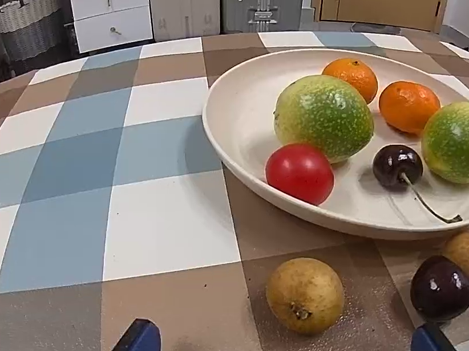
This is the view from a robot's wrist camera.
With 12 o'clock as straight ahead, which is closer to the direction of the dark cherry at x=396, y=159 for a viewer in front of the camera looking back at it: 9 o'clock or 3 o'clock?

9 o'clock

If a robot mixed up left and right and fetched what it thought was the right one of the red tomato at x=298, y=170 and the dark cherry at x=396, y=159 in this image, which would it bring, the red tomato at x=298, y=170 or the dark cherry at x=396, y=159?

The red tomato

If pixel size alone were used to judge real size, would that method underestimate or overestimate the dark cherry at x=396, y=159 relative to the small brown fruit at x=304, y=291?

Underestimate

